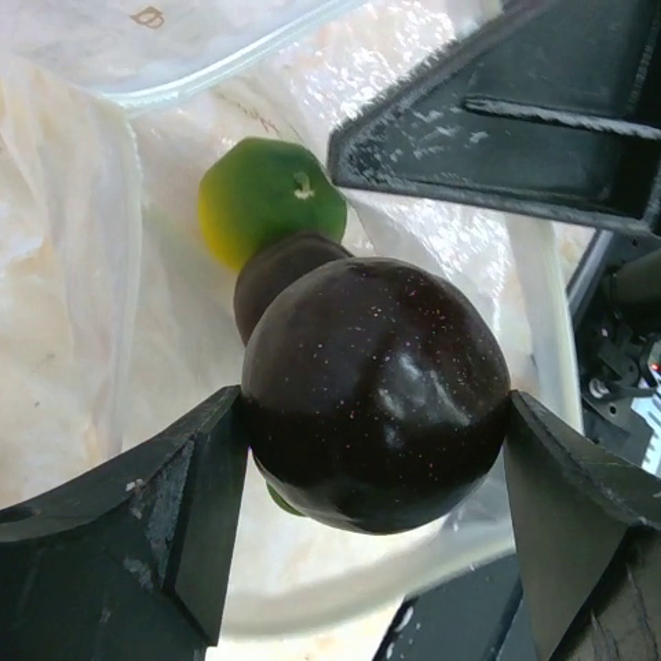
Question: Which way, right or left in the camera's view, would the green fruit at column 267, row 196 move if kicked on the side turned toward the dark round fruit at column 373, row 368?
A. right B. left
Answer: B

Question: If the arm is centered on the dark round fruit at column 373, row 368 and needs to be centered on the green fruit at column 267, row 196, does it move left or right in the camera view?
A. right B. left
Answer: B

